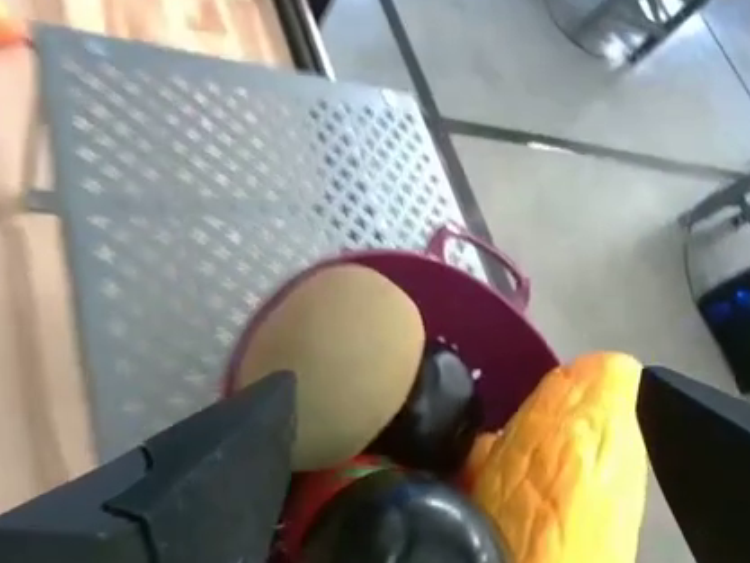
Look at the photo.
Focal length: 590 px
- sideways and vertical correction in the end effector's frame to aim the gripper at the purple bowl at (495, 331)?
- Shift 0.017 meters to the right and 0.044 meters down.
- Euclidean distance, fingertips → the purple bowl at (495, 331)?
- Distance is 0.139 meters.
